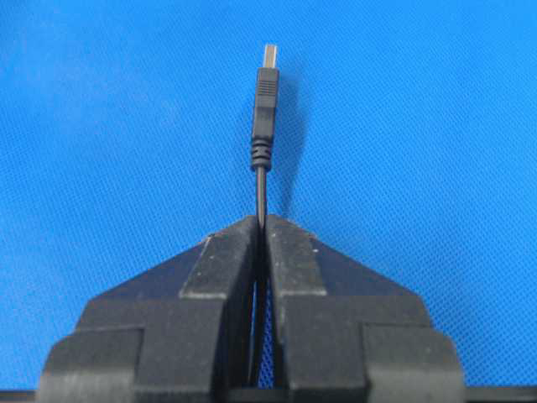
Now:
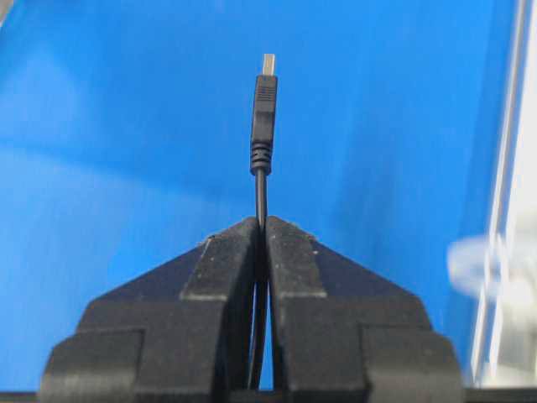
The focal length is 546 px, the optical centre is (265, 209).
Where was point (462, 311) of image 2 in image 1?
out of view
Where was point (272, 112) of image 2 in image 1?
moved
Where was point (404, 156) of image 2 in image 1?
hidden
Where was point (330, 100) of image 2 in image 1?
hidden
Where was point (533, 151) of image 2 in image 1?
out of view
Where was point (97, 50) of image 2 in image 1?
out of view
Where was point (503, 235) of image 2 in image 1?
out of view
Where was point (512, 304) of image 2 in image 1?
out of view
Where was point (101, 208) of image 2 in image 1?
out of view
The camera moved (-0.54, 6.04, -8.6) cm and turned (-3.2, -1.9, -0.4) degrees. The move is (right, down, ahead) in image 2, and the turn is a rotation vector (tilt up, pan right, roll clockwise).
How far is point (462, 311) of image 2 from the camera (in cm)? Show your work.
Same point in image 1: out of view, so can't triangulate
Depth by eye: about 21.4 cm
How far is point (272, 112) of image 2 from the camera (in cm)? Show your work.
Same point in image 1: it moved, so can't triangulate
Depth by eye: about 16.9 cm
